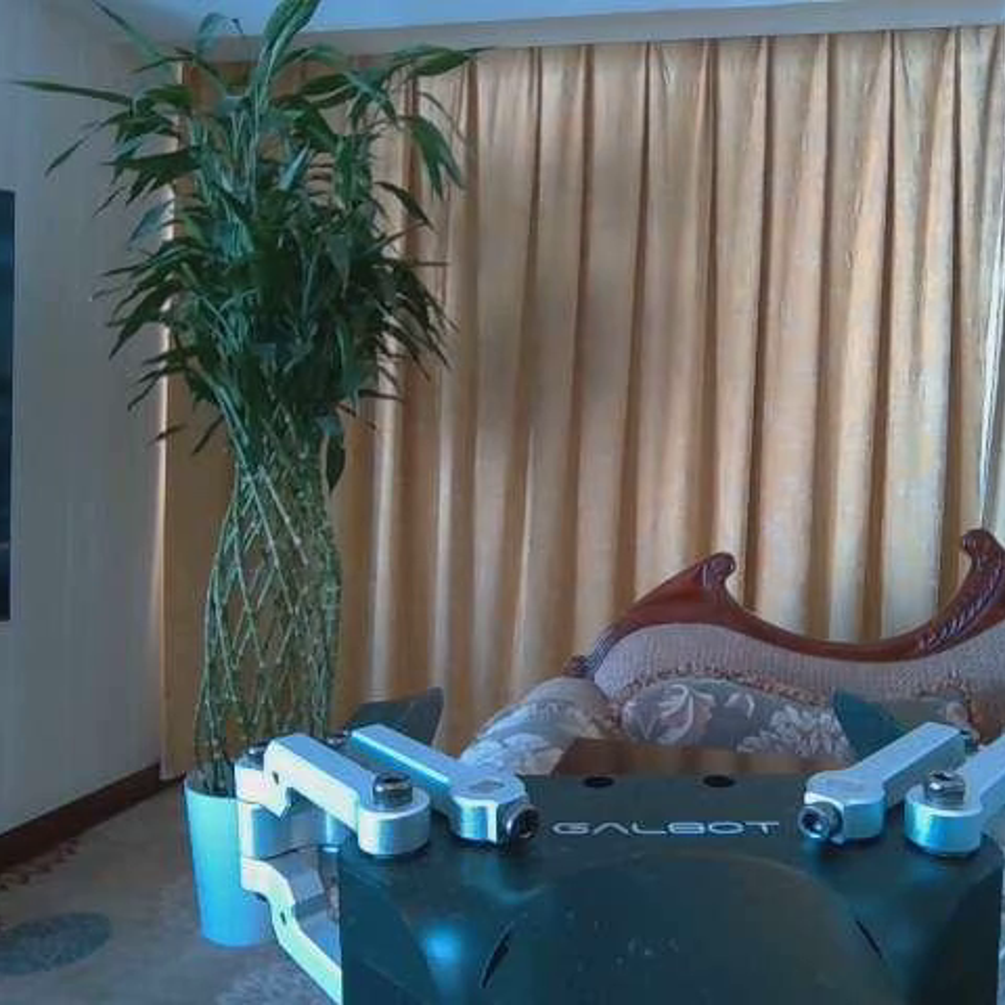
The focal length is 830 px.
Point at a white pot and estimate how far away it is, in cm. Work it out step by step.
Position in the image: (220, 878)
Endpoints: (213, 795), (237, 948)
Size in the image = sqrt((237 - 213)^2 + (948 - 795)^2) = 155 px
Physical size ≈ 35.2 cm
Depth = focal length * physical size / size in the image = 830 * 35.2 / 155 = 188.5 cm
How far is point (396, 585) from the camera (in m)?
2.536
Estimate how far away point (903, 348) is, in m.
2.292
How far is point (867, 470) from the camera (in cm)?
231.7
